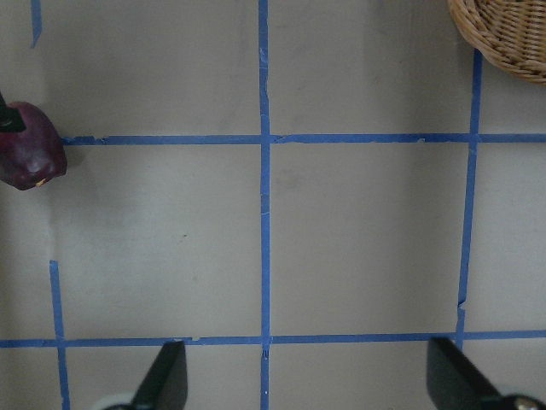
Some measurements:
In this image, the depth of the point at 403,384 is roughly 49 cm.
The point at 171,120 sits 43 cm from the camera.
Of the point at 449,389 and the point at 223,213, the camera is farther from the point at 223,213.
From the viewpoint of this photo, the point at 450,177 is 45 cm away.
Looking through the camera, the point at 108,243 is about 45 cm away.
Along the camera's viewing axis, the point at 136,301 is 46 cm out.
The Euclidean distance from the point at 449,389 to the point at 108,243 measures 41 cm.
